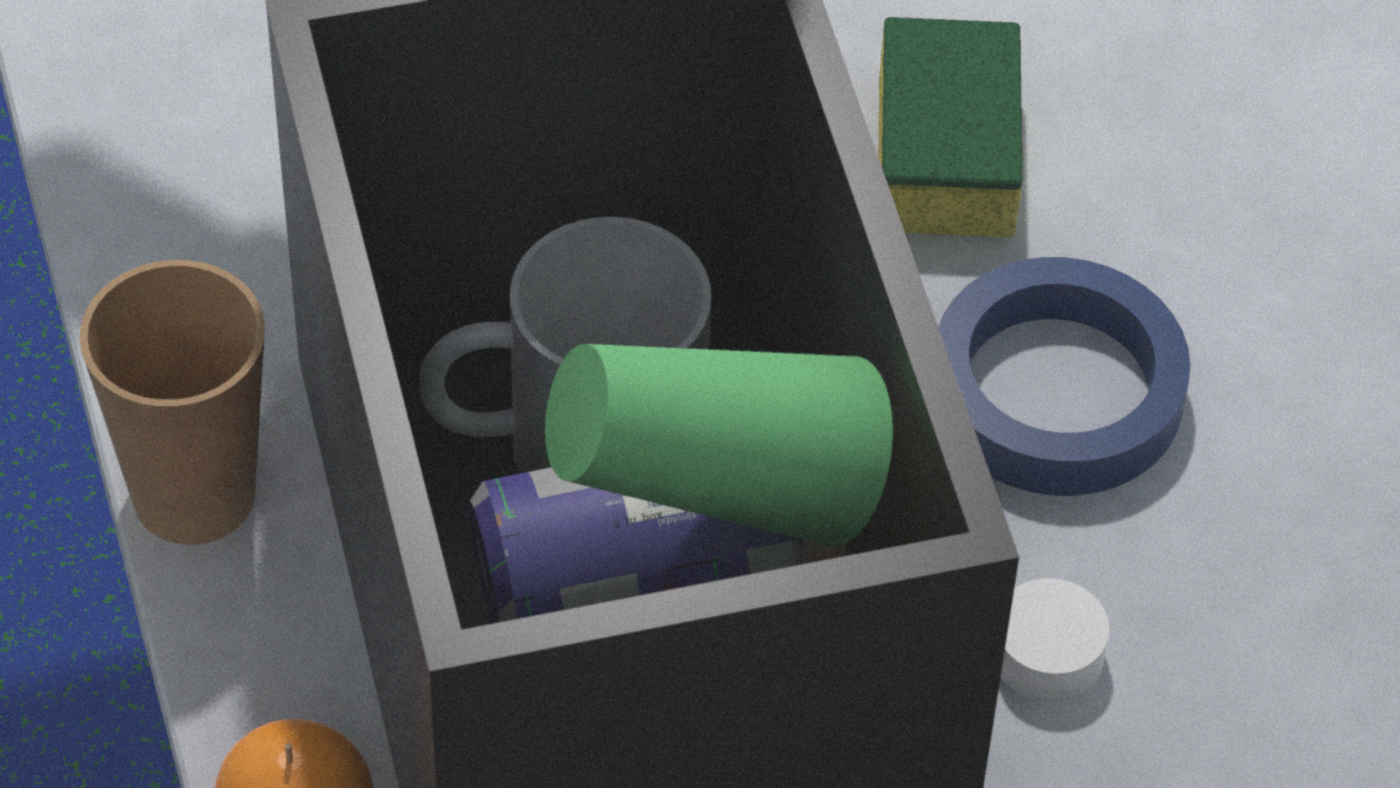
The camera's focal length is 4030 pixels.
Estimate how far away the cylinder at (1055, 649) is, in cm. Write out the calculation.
True size ≈ 4.8 cm
Edges: (1047, 701), (1066, 581)
Size in the image = √((1066 - 1047)² + (701 - 581)²) = 121 px
Distance from the camera = focal length · true size / size in the image = 4030 · 4.8 / 121 = 159.9 cm
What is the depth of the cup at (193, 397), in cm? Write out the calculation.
True size ≈ 6.4 cm
Edges: (106, 426), (261, 375)
Size in the image = √((261 - 106)² + (426 - 375)²) = 163 px
Distance from the camera = focal length · true size / size in the image = 4030 · 6.4 / 163 = 158.2 cm
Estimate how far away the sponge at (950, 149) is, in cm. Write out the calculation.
True size ≈ 9.6 cm
Edges: (949, 234), (952, 20)
Size in the image = √((952 - 949)² + (234 - 20)²) = 214 px
Distance from the camera = focal length · true size / size in the image = 4030 · 9.6 / 214 = 180.8 cm
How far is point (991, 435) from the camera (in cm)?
161.3
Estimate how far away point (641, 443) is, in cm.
137.0
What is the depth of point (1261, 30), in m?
1.779
